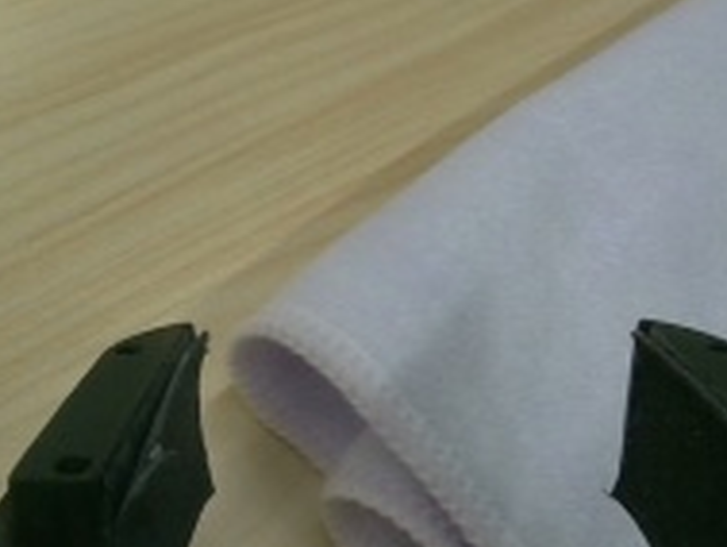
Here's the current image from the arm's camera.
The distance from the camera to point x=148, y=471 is 7.8 cm.
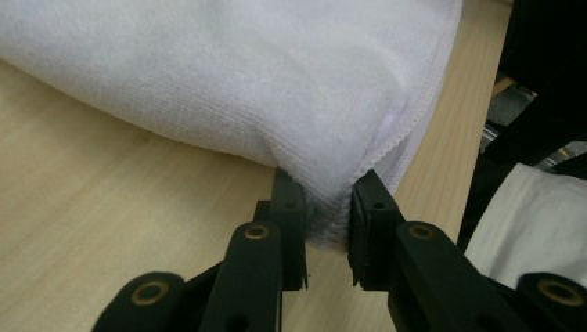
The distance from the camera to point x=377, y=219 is 7.6 cm.
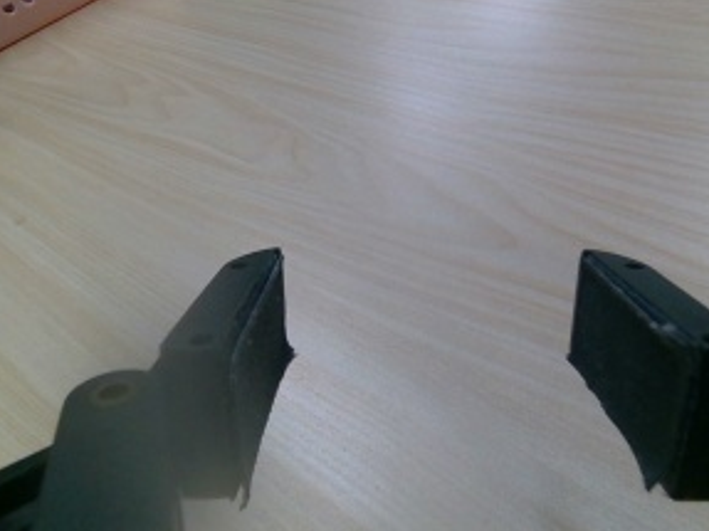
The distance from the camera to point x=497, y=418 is 14.9 cm.
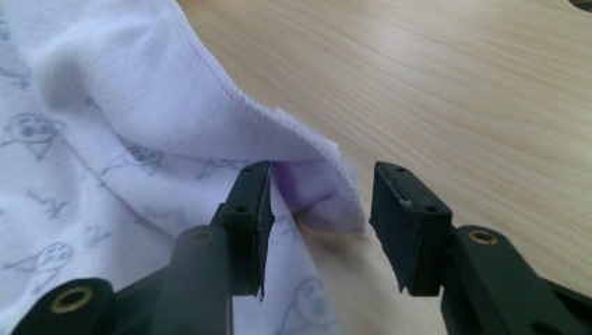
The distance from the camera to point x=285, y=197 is 16.2 cm.
